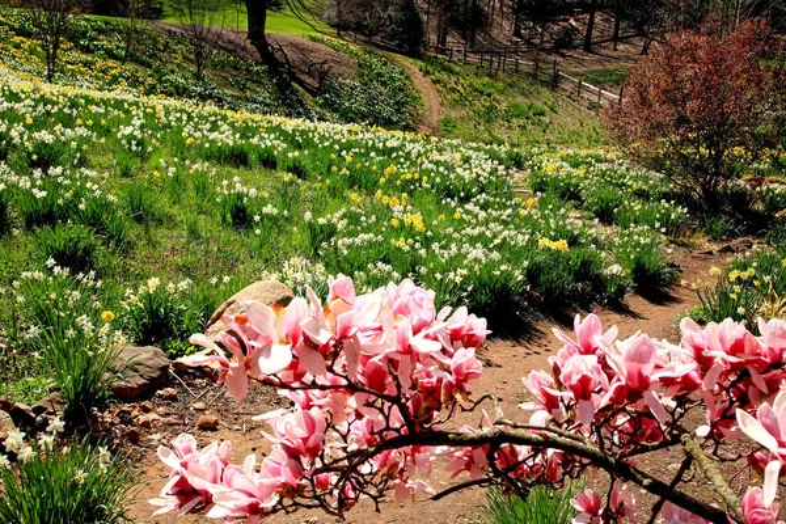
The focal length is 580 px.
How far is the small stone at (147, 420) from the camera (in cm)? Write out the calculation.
Endpoints: (136, 422), (160, 417)
True size ≈ 13.6 cm
Size in pixels = √((160 − 136)² + (422 − 417)²) = 25 px
Distance from the camera = focal length × true size / size in pixels = 580 × 13.6 / 25 = 315.5 cm
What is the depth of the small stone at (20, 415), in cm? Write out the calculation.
Endpoints: (0, 408), (36, 421)
True size ≈ 18.0 cm
Size in pixels = √((36 − 0)² + (421 − 408)²) = 38 px
Distance from the camera = focal length × true size / size in pixels = 580 × 18.0 / 38 = 274.7 cm
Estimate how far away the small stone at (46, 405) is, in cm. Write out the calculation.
Endpoints: (33, 413), (63, 398)
True size ≈ 16.6 cm
Size in pixels = √((63 − 33)² + (413 − 398)²) = 34 px
Distance from the camera = focal length × true size / size in pixels = 580 × 16.6 / 34 = 283.2 cm
